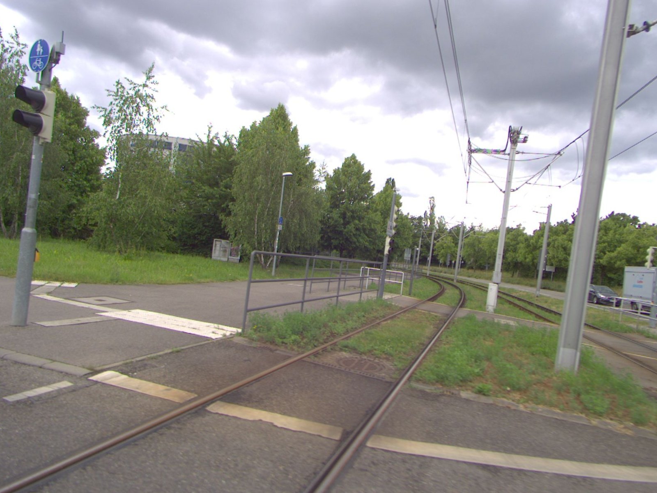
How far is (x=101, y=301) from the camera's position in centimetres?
858

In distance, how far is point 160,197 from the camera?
694 inches

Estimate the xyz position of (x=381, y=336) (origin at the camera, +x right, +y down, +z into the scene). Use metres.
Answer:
(1.10, 1.80, 8.34)

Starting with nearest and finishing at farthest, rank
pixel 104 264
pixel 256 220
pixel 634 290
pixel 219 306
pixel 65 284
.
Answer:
pixel 219 306
pixel 65 284
pixel 104 264
pixel 256 220
pixel 634 290

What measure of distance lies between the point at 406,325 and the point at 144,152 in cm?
1461

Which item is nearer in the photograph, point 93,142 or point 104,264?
point 104,264

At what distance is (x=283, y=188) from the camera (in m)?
20.3

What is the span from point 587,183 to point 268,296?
8.88 metres

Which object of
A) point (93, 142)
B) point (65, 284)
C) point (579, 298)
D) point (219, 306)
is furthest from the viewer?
point (93, 142)

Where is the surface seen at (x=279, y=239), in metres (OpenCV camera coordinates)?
(-2.56, -0.36, 21.40)

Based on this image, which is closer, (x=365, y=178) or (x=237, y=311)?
(x=237, y=311)

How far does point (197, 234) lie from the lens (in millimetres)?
29851

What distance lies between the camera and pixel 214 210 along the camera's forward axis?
28882 mm

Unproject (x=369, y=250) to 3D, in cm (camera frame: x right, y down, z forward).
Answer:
(402, 37, 3983)

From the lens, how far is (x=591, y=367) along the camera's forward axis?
711cm

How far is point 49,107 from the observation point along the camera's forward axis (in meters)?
5.24

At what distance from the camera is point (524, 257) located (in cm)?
6846

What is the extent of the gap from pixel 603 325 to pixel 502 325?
266 inches

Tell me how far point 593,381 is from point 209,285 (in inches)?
431

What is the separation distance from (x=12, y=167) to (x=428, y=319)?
19936 mm

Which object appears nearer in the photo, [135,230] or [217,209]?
[135,230]

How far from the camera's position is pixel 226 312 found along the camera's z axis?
8.89 meters

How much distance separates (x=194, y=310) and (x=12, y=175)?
19.0m
